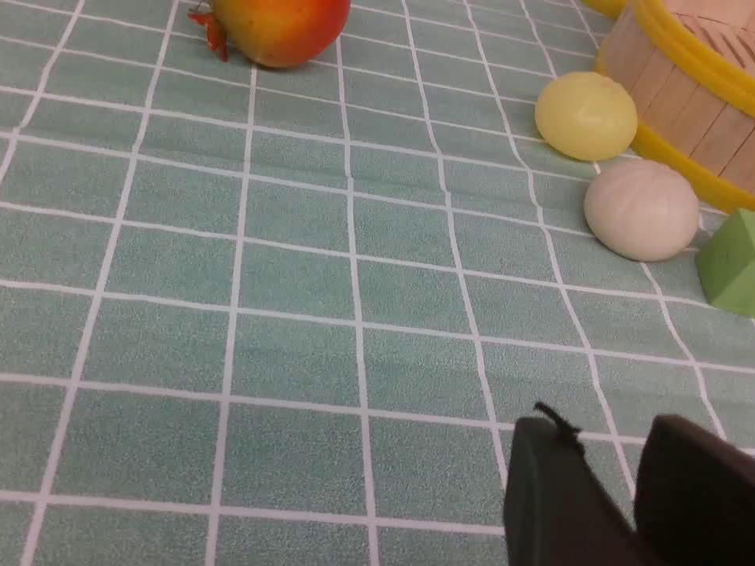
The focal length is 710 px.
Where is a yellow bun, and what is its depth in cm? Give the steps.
Position in the image: (586, 116)
Endpoints: (540, 93), (632, 140)
Span in the image = √((632 - 540)² + (140 - 93)²) = 103 px
Actual span ≈ 5.4 cm
Depth = focal length × actual span / span in the image = 710 × 5.4 / 103 = 37.2 cm
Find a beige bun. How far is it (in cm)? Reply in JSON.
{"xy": [642, 210], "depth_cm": 32.1}
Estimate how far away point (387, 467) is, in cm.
22.8
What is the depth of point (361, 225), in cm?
30.5
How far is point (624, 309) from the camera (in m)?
0.309
